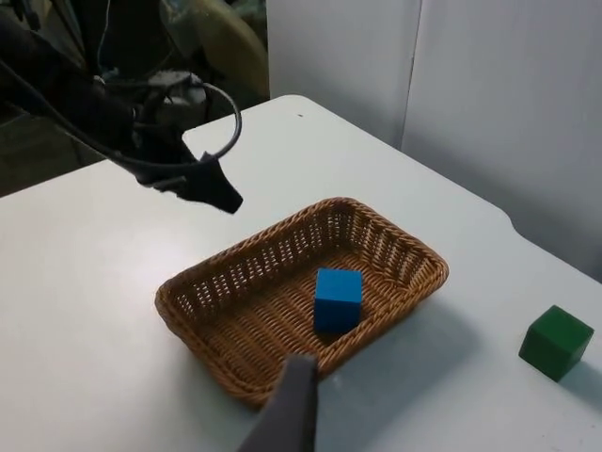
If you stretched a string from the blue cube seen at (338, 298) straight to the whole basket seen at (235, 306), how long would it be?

Approximately 13.5 cm

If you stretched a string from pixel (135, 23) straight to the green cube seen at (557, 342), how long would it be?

Approximately 187.8 cm

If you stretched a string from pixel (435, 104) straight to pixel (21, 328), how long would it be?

Approximately 69.0 cm

